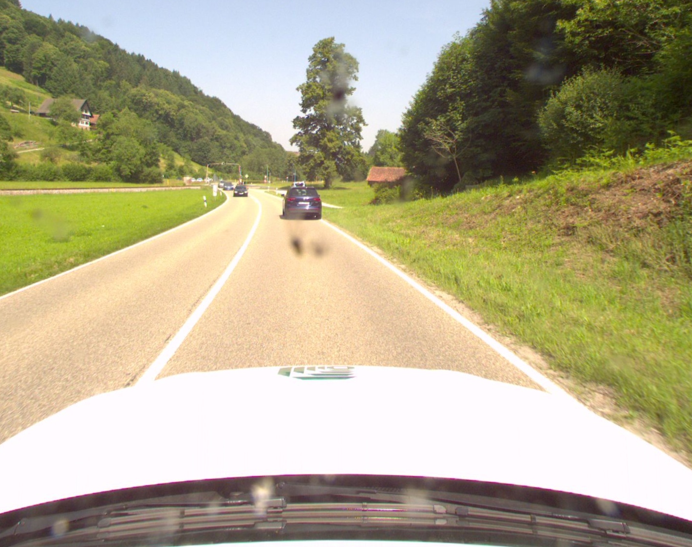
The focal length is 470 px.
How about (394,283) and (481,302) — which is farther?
(394,283)

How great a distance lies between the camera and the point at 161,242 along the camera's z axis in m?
13.5

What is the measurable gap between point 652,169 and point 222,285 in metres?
8.41

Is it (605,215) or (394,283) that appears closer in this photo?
(394,283)

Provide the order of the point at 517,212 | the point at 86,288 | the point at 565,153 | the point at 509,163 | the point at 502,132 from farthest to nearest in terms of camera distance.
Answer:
the point at 509,163 → the point at 502,132 → the point at 565,153 → the point at 517,212 → the point at 86,288

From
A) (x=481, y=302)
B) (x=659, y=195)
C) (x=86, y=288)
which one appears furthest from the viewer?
(x=659, y=195)

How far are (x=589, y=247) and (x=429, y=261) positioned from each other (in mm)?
2676

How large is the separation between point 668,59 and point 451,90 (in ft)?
42.7

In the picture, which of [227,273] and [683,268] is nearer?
[683,268]

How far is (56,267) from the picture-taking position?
901 centimetres

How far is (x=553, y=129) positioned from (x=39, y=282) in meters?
16.2

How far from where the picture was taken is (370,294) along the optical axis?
701 centimetres

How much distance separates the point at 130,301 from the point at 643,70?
20003 millimetres

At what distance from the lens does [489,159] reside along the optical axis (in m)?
27.9

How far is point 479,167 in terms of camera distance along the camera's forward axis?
2655cm

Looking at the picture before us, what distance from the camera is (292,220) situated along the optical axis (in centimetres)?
2227

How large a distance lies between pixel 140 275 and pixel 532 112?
19142 mm

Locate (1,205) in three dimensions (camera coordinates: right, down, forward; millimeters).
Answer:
(-30507, -5762, 39080)

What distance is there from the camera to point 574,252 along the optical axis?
8.27 metres

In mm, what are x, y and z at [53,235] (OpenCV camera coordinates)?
(-12868, -1584, 19815)

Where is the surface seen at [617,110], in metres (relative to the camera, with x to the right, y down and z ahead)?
(8.53, -5.13, 15.00)

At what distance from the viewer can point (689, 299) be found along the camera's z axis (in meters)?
5.73

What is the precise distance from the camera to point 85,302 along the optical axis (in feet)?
20.8
